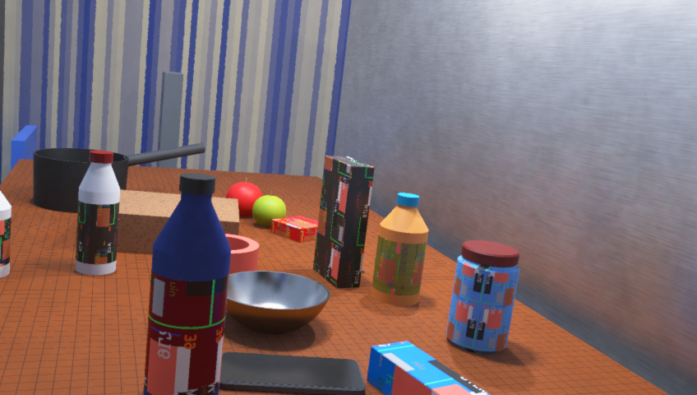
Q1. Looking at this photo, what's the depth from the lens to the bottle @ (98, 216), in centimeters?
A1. 88.7

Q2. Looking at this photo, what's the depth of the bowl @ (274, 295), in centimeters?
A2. 85.0

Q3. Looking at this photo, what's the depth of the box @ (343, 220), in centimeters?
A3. 95.0

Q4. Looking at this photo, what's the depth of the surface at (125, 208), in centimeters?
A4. 103.5

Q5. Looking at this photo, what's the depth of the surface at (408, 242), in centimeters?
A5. 90.8

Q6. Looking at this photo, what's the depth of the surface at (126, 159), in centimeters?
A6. 128.7

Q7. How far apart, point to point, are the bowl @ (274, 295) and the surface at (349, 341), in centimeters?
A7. 12.6

